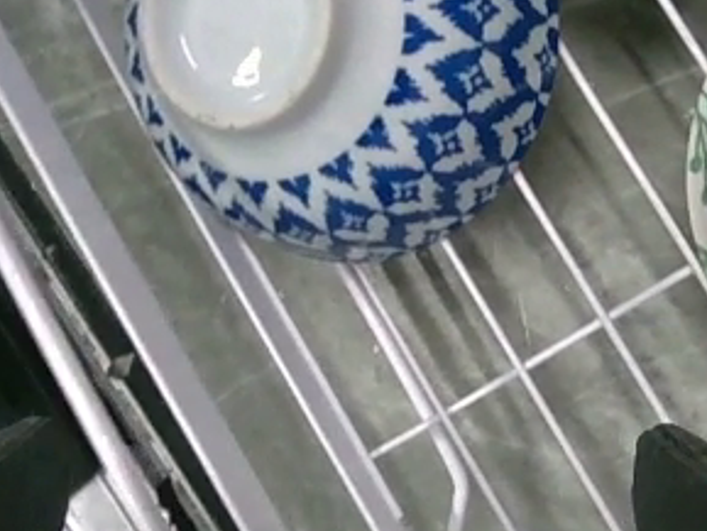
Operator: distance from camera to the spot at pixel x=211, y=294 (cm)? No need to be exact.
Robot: 34 cm.
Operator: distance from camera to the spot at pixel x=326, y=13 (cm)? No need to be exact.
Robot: 20 cm.
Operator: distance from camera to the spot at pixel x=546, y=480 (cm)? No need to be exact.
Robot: 30 cm.
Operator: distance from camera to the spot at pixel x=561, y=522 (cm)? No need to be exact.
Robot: 30 cm.
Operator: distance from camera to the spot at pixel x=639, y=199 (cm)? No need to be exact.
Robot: 28 cm.
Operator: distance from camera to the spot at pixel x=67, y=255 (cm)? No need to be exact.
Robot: 37 cm.
